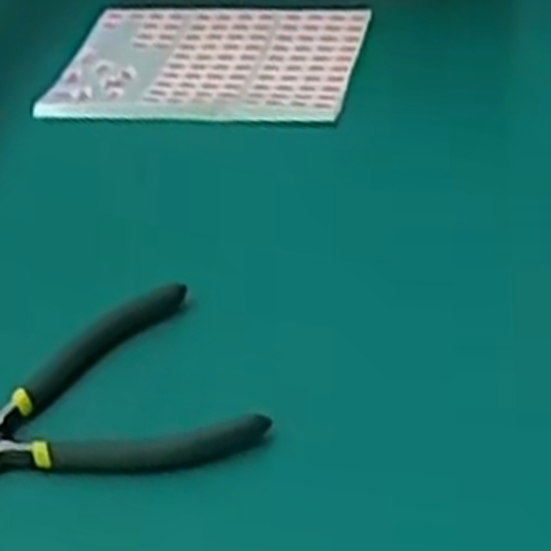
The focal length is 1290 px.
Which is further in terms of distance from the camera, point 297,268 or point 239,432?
point 297,268

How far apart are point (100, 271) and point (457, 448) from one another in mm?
235

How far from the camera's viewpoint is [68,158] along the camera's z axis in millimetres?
636

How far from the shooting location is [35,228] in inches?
26.22

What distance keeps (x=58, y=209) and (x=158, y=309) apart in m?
0.155

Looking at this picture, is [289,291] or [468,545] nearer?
[289,291]

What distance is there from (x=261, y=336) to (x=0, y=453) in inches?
10.10

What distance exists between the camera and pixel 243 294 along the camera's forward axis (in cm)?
67.2

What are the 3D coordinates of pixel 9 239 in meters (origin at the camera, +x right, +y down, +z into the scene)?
(-0.137, -0.018, 0.677)

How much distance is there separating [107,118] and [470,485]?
0.314 metres

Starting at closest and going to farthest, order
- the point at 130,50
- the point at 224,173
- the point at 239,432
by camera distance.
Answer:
the point at 239,432 < the point at 224,173 < the point at 130,50

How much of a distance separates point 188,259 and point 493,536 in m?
0.279

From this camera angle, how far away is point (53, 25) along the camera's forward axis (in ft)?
2.505

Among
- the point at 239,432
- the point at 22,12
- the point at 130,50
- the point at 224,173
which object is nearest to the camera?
the point at 239,432

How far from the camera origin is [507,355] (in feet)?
2.328

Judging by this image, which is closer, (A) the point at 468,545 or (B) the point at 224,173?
(B) the point at 224,173

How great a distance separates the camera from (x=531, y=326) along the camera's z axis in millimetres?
694

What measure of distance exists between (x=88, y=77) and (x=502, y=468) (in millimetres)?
330

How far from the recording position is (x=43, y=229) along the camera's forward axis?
66.7cm

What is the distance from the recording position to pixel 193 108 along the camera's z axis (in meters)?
0.623

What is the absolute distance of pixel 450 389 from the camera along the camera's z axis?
724 mm

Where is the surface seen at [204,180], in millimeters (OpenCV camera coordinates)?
(-33, -45, 620)

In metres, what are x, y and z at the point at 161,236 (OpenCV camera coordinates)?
(-0.056, -0.019, 0.651)
